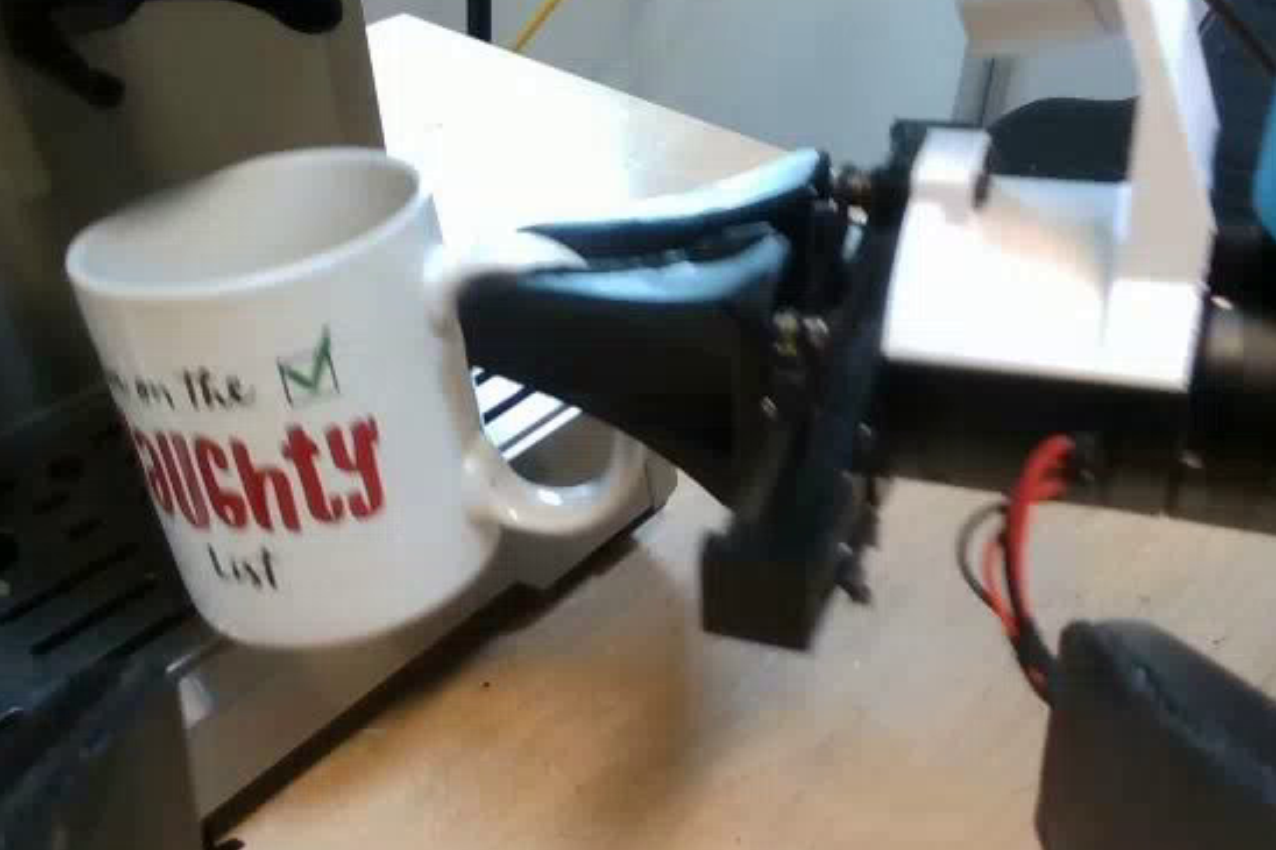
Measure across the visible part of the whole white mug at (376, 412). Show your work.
Physical size ≈ 11.2 cm
Edge pixels: (280, 154), (447, 599)
Size in the image = √((447 − 280)² + (599 − 154)²) = 475 px
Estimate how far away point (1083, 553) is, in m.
0.485
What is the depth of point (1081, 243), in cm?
25.0
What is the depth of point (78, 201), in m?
0.400
